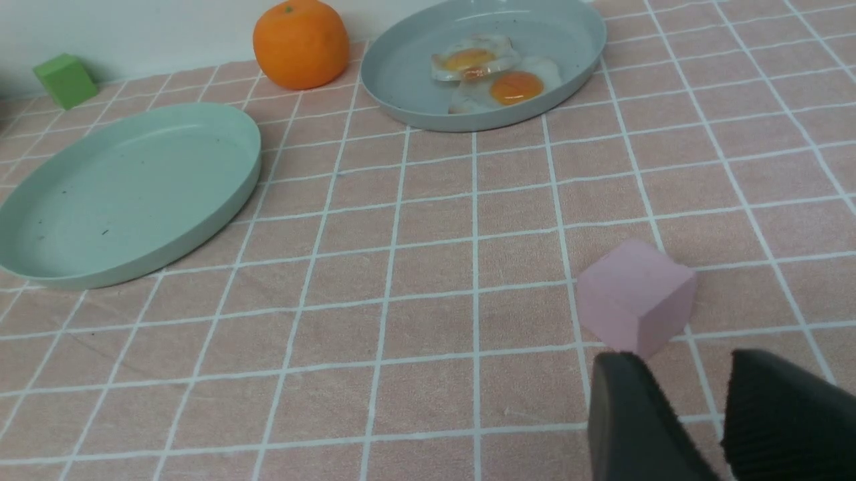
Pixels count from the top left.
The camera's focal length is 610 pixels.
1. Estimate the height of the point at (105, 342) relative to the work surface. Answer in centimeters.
0.0
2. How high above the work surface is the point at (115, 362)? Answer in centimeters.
0.0
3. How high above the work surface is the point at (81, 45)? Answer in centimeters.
3.9
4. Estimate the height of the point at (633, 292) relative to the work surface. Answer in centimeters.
3.6
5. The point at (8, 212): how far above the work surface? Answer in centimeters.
1.8
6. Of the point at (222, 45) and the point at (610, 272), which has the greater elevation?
point at (610, 272)
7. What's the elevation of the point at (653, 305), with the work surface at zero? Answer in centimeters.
3.6
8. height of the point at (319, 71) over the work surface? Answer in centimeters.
1.6
